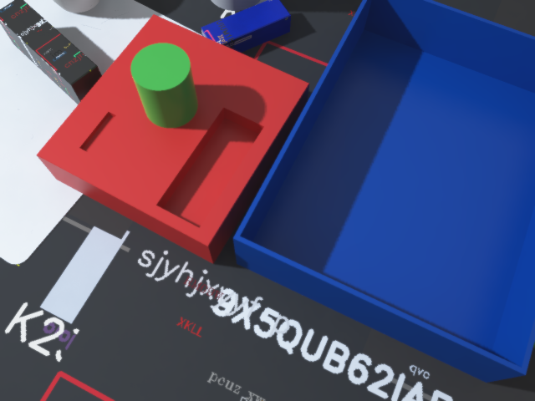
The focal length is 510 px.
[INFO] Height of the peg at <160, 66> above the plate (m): 0.047
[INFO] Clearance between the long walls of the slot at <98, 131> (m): 0.007
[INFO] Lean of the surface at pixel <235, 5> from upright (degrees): 6
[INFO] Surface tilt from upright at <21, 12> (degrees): 90
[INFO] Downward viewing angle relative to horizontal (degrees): 66
